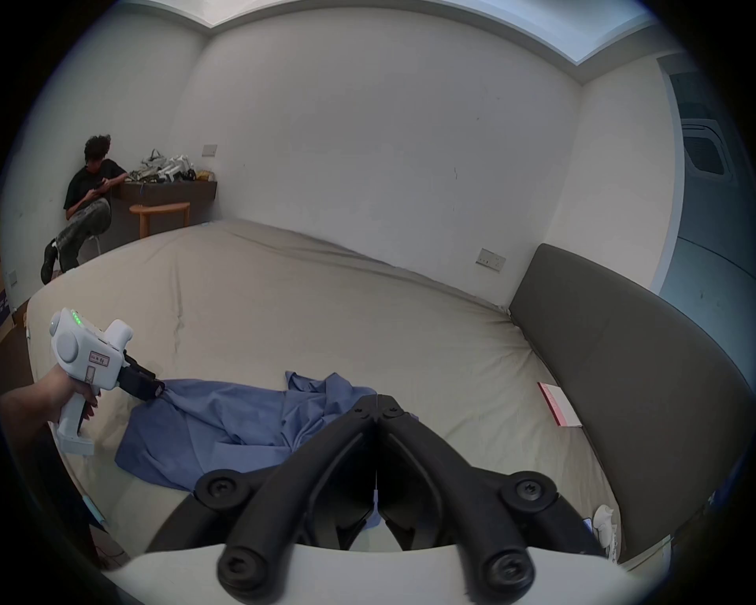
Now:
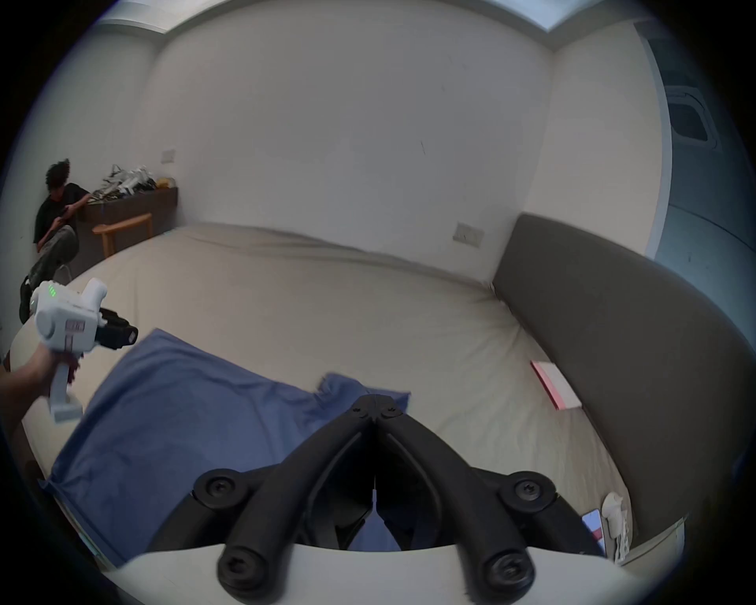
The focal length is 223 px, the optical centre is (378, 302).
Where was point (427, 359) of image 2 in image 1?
[448, 368]
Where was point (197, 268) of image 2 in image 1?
[238, 262]
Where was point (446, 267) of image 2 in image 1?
[467, 289]
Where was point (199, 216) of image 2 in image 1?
[237, 212]
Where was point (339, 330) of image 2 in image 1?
[372, 334]
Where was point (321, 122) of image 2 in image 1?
[363, 140]
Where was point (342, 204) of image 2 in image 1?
[377, 220]
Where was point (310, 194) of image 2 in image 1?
[347, 207]
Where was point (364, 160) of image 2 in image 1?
[401, 181]
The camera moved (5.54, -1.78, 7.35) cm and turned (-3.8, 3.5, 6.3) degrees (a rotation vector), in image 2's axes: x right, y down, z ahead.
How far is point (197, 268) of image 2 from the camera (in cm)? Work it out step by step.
Match in image 1: (238, 262)
Lens distortion: too large to triangulate
Estimated depth ≈ 66.0 cm
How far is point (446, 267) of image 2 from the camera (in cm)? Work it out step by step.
Match in image 1: (467, 289)
Lens distortion: small
Corrected for the turn = (467, 289) rotated by (3.8, -3.5, -6.3) degrees = (449, 266)
Parallax in x = 449 − 446 = 3 px, too small to triangulate
Estimated depth ≈ 128.2 cm
